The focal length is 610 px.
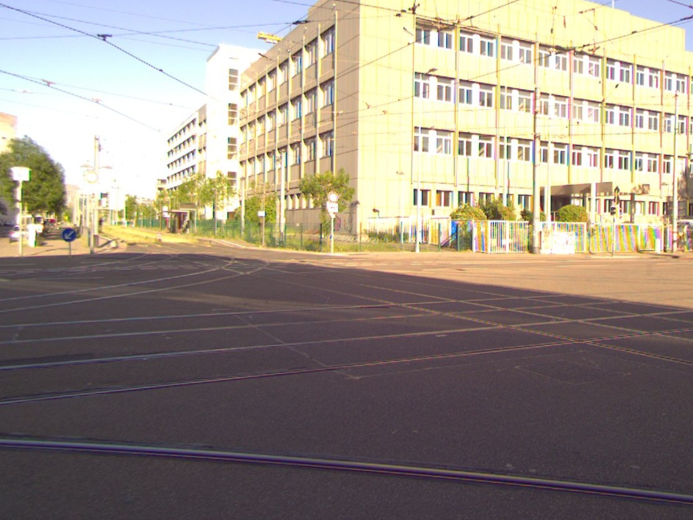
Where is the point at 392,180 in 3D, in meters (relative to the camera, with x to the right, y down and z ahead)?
(4.07, -6.68, 52.71)

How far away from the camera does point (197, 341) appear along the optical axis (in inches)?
347

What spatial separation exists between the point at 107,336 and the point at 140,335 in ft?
1.49

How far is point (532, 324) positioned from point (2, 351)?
298 inches

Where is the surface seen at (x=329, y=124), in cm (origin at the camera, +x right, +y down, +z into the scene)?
(-144, -1188, 5571)

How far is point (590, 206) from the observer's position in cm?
5178

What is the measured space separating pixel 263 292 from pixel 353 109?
38.4 m

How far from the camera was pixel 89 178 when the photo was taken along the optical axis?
105 ft

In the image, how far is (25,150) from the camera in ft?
152

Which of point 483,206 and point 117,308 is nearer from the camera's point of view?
point 117,308

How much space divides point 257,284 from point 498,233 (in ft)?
93.3

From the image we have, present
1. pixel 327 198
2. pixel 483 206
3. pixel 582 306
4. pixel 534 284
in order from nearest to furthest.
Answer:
1. pixel 582 306
2. pixel 534 284
3. pixel 327 198
4. pixel 483 206

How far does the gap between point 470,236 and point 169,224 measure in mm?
52228

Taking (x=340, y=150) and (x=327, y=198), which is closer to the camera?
(x=327, y=198)

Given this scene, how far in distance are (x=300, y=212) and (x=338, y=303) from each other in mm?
51032

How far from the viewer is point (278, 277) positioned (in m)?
19.4

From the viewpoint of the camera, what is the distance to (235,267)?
78.9 feet

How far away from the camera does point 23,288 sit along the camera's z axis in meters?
16.4

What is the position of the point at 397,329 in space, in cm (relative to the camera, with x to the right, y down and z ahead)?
(81, 103, 949)

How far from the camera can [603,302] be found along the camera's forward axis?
1255cm

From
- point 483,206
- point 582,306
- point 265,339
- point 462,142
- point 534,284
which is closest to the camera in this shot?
point 265,339

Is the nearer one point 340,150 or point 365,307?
point 365,307

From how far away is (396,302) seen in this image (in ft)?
42.4
